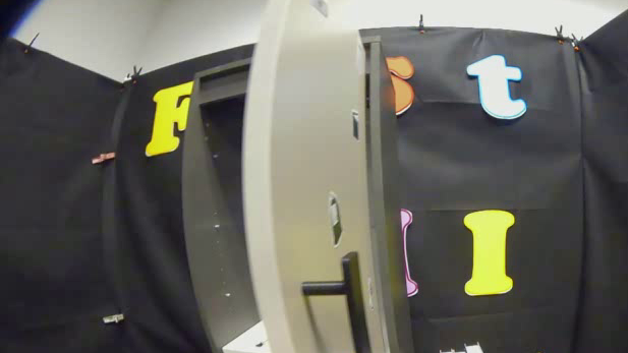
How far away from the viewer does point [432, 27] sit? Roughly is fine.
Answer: ~1055 mm
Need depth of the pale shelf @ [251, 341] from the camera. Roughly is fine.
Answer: ~632 mm
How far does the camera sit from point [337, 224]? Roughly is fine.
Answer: ~305 mm
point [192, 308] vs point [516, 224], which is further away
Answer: point [192, 308]
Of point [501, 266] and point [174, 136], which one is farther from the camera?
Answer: point [174, 136]
